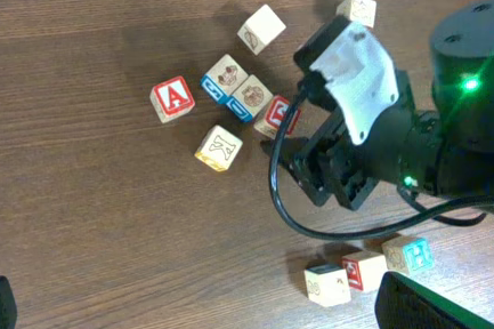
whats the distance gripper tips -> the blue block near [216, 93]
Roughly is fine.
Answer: About 29 cm
